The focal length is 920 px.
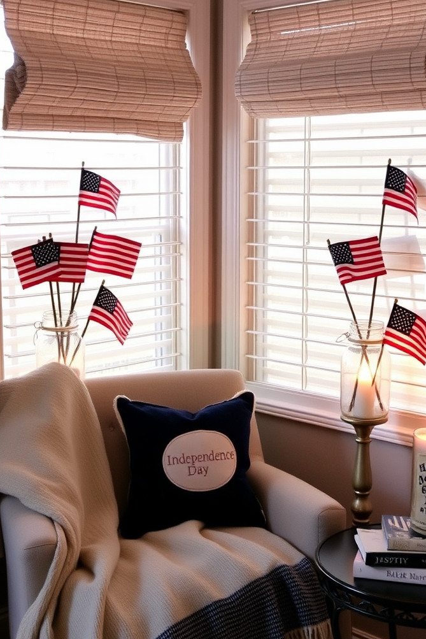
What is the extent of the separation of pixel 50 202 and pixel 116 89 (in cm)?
41

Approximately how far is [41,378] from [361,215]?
111cm

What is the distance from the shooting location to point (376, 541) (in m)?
2.18

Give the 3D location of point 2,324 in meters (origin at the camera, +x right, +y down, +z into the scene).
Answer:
(-0.65, 0.02, 2.84)

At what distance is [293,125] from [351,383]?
932 millimetres

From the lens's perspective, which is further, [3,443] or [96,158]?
[96,158]

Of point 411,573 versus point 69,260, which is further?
point 69,260

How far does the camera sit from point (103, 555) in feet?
7.50

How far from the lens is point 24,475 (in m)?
2.32

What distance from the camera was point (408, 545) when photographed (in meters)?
2.12

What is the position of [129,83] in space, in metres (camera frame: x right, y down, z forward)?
(-0.27, -0.75, 2.99)

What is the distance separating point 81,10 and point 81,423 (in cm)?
129

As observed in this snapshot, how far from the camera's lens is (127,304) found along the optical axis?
3.21 m

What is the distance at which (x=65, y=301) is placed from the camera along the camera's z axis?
3.00 m

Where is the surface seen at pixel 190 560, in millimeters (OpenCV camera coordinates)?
(-58, 625, 2361)

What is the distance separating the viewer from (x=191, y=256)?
3303 millimetres

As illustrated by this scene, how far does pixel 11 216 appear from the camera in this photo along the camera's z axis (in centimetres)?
286

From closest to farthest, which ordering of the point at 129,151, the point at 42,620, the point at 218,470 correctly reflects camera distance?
the point at 42,620, the point at 218,470, the point at 129,151

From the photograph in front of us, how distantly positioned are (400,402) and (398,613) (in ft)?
2.54

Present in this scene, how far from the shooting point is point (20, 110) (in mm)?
2758

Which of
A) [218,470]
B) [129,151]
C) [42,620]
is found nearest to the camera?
[42,620]

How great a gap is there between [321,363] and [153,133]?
0.95 metres

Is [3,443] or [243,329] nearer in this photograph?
[3,443]
